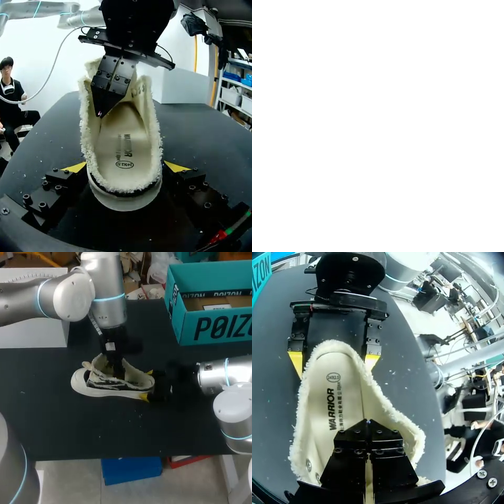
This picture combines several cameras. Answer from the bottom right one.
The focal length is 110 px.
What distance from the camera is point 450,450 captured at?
48.82 inches

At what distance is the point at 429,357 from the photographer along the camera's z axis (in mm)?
928

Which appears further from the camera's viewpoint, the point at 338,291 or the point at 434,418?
the point at 434,418

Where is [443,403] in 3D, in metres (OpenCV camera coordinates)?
(0.593, 0.226, 0.857)

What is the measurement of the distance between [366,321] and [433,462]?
349 mm

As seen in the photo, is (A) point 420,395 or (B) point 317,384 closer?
(B) point 317,384

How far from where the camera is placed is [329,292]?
0.10 metres

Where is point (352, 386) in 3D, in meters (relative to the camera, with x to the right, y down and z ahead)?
(-0.032, 0.010, 0.134)

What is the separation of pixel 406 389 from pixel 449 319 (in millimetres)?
3326

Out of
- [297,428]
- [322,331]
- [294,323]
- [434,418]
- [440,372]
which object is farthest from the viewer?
[440,372]

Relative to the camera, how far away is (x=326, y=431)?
0.371 ft

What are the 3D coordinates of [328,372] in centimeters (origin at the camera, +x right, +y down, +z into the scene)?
(-6.1, -0.6, 12.5)

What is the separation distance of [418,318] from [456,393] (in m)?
1.33

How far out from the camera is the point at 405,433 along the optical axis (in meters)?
0.08

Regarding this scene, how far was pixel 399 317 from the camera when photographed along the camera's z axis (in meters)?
0.26

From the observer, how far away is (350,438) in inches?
2.82

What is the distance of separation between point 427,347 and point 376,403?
0.98 metres

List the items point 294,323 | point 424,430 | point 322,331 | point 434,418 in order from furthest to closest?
point 434,418
point 424,430
point 322,331
point 294,323

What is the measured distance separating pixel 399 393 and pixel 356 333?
5.23 inches

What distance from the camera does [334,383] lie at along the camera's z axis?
12.7cm

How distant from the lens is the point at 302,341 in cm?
10.1

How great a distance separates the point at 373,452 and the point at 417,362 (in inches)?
8.41
